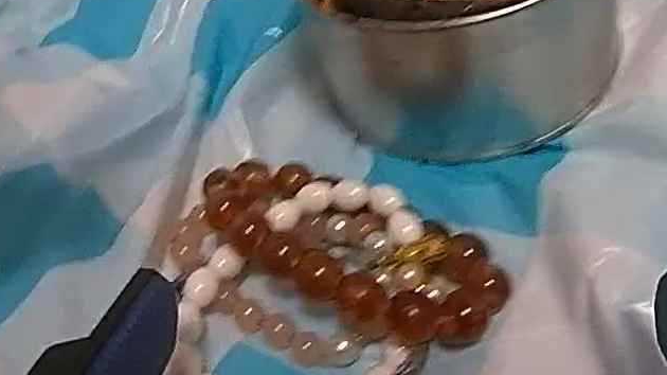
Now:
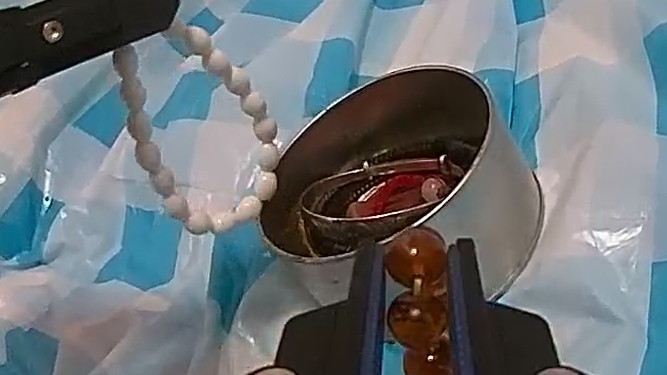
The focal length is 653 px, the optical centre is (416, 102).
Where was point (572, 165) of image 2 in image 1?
[657, 9]
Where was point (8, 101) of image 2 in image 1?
out of view
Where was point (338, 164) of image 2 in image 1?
out of view
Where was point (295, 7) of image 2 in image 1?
out of view
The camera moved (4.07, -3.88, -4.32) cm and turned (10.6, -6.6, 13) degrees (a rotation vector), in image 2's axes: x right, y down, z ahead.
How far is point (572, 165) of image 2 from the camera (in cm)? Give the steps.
Same point in image 1: (657, 9)
Lens distortion: too large to triangulate
Estimated depth ≈ 24.5 cm
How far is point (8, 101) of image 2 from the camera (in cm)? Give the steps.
Same point in image 1: out of view, so can't triangulate
Estimated depth ≈ 40.2 cm
